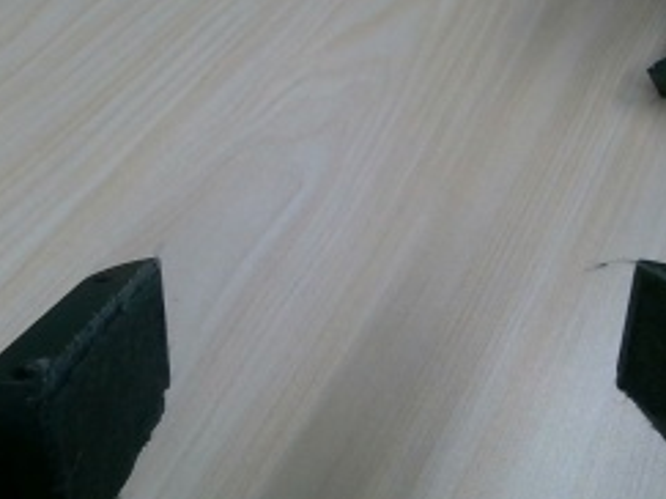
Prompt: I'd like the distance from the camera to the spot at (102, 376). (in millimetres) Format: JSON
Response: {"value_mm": 76}

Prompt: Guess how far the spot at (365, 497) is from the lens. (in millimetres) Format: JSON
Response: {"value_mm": 169}

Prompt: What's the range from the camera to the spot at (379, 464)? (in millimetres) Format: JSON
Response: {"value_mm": 173}

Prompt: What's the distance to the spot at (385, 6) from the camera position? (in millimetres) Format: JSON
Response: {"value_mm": 264}

